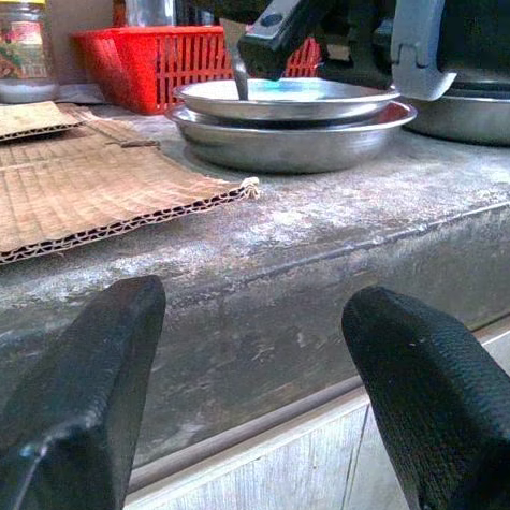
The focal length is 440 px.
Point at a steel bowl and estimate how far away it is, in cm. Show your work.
Position in the image: (332, 147)
Edge pixels: (186, 140), (392, 137)
Size in pixels = √((392 − 186)² + (140 − 137)²) = 206 px
True size ≈ 12.3 cm
Distance = focal length × true size / size in pixels = 440 × 12.3 / 206 = 26.3 cm
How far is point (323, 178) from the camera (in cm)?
24.4
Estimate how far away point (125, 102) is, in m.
0.484
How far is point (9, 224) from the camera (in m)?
0.172
